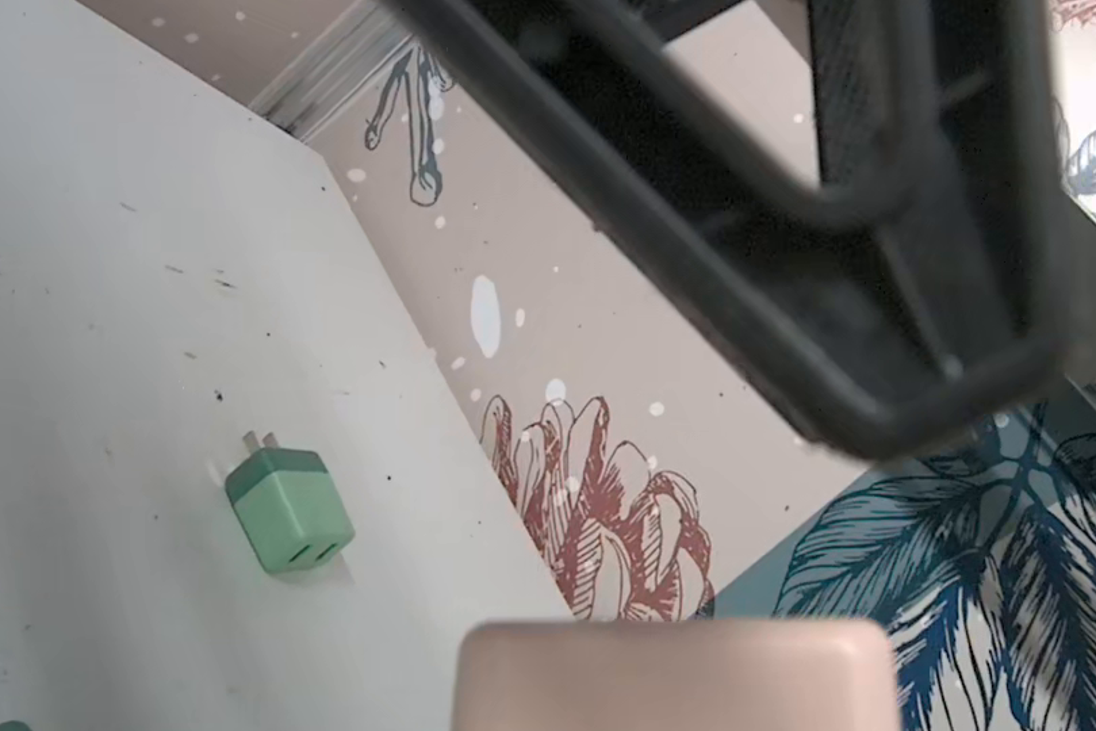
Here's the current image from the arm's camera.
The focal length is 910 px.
1. Sweeping your eyes across from the right edge, would the green plug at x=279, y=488 be seen before or after the midpoint?
After
2. To drag the green plug toward the middle of the image, which side of it do you hold, left or right?
Right
